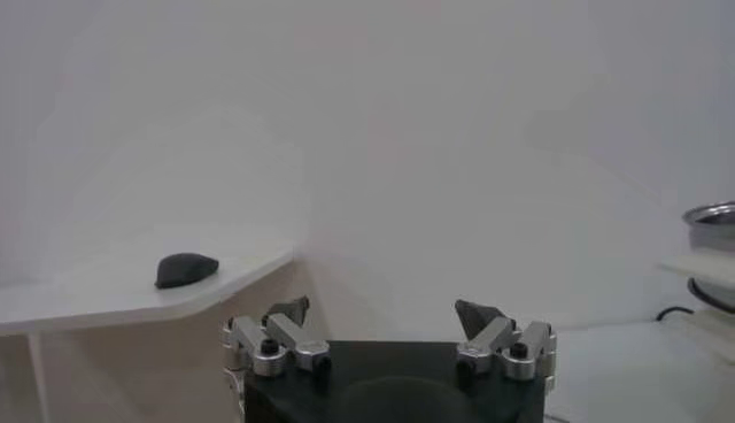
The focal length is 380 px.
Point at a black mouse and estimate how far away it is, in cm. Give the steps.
Position in the image: (185, 268)
Edges: (158, 273), (218, 263)
Span in pixels = sqrt((218 - 158)**2 + (273 - 263)**2) = 61 px
Real span ~ 8.1 cm
Depth = focal length * real span / span in pixels = 380 * 8.1 / 61 = 50.5 cm
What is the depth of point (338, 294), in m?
0.726
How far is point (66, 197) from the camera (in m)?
0.771
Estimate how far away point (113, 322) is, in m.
0.411
